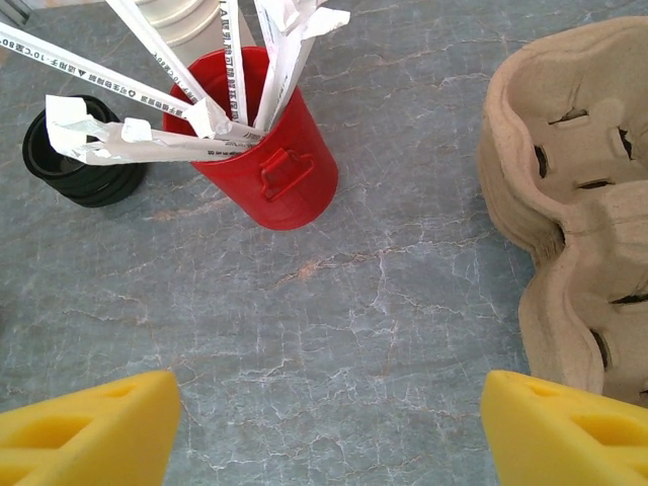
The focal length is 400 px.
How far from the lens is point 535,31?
0.344m

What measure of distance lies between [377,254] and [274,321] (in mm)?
98

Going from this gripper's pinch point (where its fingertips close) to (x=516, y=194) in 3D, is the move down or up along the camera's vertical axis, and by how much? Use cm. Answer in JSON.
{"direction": "up", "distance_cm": 5.8}

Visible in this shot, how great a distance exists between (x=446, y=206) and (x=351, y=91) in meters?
0.149

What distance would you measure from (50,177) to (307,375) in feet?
0.943

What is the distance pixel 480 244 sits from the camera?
293 millimetres

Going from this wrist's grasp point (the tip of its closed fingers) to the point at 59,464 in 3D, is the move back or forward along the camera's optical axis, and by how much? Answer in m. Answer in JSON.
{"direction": "back", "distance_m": 0.037}

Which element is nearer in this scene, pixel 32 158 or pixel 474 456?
pixel 474 456

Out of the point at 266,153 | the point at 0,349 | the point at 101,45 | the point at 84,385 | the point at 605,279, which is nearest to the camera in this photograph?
the point at 605,279

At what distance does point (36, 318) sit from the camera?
0.388 metres

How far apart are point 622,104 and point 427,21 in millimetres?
218

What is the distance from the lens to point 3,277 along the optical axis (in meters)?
0.421

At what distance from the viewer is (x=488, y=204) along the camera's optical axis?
250 millimetres

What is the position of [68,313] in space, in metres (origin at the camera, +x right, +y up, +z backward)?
(-0.251, -0.071, -0.380)

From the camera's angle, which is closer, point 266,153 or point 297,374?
point 266,153

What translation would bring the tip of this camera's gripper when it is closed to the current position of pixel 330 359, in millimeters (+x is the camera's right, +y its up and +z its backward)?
(1, -54, -202)

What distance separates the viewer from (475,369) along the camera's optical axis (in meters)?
0.266

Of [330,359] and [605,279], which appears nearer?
[605,279]

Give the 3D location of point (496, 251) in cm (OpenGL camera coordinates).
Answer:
(12.3, -0.9, -28.8)

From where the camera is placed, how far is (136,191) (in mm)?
409

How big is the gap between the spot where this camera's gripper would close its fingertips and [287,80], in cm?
16.6

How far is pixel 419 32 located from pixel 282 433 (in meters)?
0.373

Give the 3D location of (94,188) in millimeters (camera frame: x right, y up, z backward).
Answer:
(-218, 48, -367)

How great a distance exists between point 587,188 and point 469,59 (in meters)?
0.189

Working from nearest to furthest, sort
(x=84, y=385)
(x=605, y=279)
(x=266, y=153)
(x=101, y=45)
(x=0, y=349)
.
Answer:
(x=605, y=279) → (x=266, y=153) → (x=84, y=385) → (x=0, y=349) → (x=101, y=45)

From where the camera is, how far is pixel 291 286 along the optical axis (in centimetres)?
32.4

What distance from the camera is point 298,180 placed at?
0.279m
